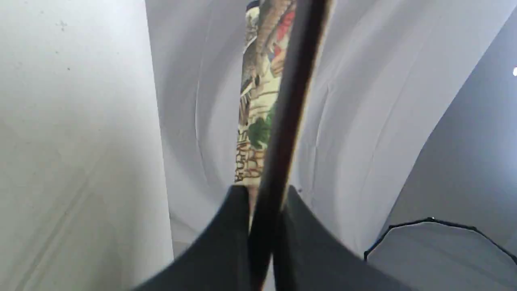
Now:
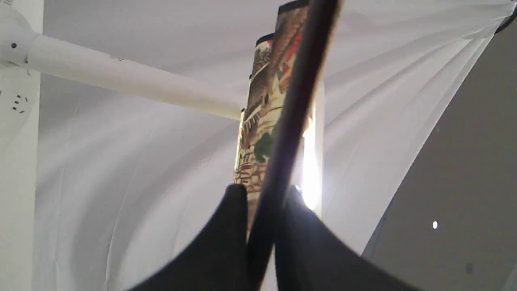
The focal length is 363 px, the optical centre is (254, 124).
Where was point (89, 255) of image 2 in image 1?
[179, 122]
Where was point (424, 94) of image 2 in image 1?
out of view
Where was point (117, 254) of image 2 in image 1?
[204, 119]
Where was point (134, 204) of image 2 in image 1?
[214, 69]
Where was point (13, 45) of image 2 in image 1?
out of view
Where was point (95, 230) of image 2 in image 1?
[181, 98]
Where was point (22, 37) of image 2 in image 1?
out of view
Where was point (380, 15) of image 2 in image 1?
out of view
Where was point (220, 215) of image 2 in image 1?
on the gripper
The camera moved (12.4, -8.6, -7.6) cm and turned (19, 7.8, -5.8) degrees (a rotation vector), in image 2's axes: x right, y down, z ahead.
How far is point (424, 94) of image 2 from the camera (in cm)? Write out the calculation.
Match in image 1: out of view, so can't triangulate
Depth ≈ 138.4 cm
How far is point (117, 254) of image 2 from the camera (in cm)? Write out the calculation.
Match in image 1: (204, 119)
Lens distortion: small
Corrected for the turn = (204, 119) rotated by (-19, -7.8, 5.8) degrees = (142, 237)
Parallax in x = 142 - 117 = 25 px
Pixels from centre = 142 - 254 = -112 px
Depth = (focal length * move right - pixels from centre * move ahead) / parallax = (363 * 12.4 - (-112) * (-7.6)) / 25 = (4501.2 - 851.2) / 25 = 3650 / 25 = 146.0 cm
